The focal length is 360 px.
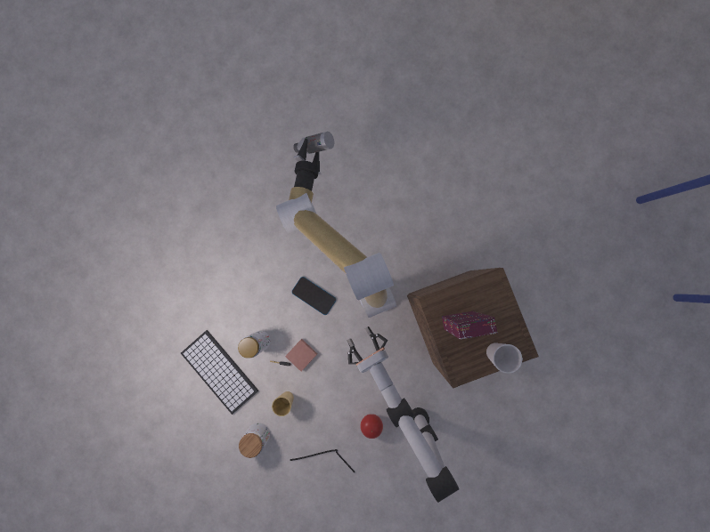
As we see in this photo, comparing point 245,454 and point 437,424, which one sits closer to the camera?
point 245,454

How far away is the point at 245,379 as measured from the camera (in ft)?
4.35

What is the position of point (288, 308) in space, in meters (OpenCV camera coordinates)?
(-0.252, 0.159, 1.346)

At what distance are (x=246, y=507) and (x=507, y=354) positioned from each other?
109.9 centimetres

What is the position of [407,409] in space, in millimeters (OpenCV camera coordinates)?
(137, 374, 926)

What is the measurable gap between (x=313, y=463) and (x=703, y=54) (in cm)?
211.4

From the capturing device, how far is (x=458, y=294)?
1.02 m

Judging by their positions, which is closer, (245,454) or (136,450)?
(245,454)

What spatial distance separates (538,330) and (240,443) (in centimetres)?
113.7

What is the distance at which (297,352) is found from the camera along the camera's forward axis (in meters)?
1.31

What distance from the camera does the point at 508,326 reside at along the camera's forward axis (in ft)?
3.34

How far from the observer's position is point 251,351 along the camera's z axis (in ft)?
3.92

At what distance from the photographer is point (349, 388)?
1.32 meters

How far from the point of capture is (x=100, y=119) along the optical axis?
1402 mm

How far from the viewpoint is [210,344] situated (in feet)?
4.37

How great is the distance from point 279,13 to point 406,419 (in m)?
1.53
